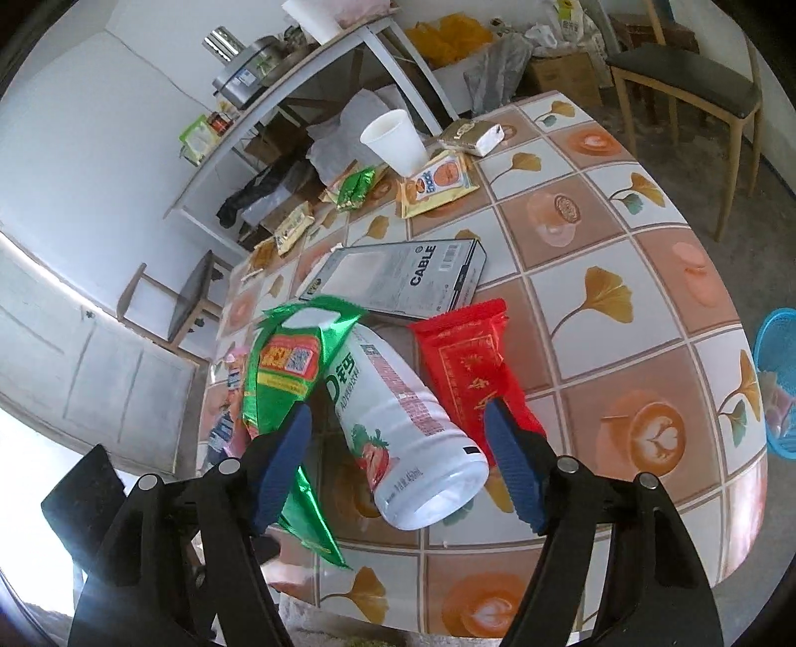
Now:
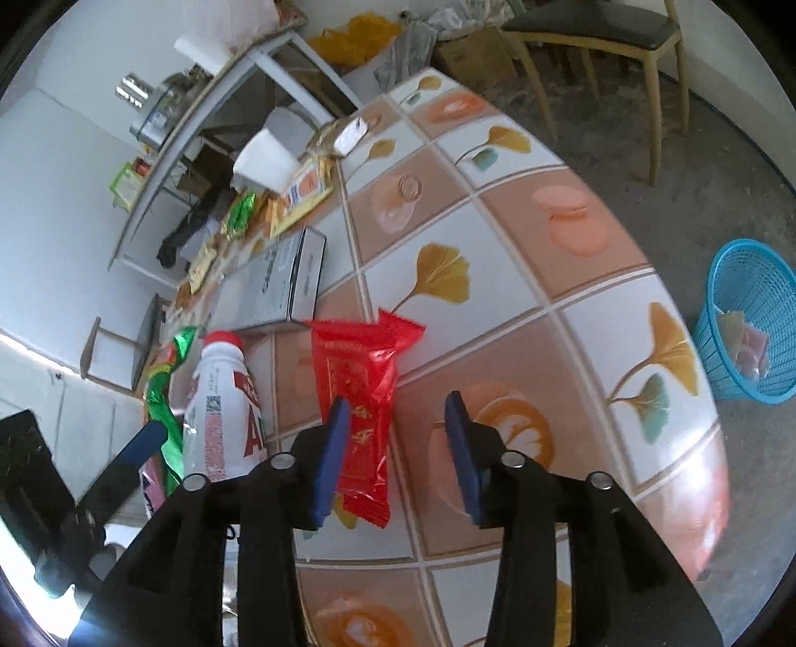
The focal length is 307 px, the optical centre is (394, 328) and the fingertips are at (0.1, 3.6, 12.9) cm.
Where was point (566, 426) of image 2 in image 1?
[694, 428]
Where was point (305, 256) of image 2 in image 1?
[473, 260]
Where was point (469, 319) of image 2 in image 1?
[632, 337]
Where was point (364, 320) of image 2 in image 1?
[534, 319]
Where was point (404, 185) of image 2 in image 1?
[560, 205]
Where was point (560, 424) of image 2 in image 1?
[690, 426]
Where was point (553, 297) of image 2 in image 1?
[689, 333]
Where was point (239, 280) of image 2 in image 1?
[371, 261]
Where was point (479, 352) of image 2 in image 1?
[640, 364]
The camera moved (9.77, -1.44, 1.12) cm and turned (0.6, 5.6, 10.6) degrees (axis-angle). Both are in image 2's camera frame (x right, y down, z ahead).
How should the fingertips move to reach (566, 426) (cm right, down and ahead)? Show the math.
Match in image 1: (694, 428)
Lens distortion: too large to triangulate
Depth by eye ≈ 11.1 cm
Right of the camera ≈ 7.3 cm
Down from the camera ≈ 4.2 cm
Offset = (right, down, depth) - fingertips = (7.3, 4.2, 11.1) - (0.1, 3.6, 12.9) = (7.2, 0.6, -1.8) cm
Between the fingers? no
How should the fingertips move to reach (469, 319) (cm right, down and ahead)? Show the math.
Match in image 1: (632, 337)
Lens distortion: too large to triangulate
Depth by eye ≈ 15.8 cm
Right of the camera = (x - centre x) * depth / focal length = (469 - 394) * 15.8 / 307 = 3.9 cm
Down from the camera = (y - centre y) * depth / focal length = (319 - 328) * 15.8 / 307 = -0.5 cm
Offset = (right, down, depth) - fingertips = (3.9, -0.5, 15.8) - (0.1, 3.6, 12.9) = (3.8, -4.1, 2.9) cm
Between the fingers? no
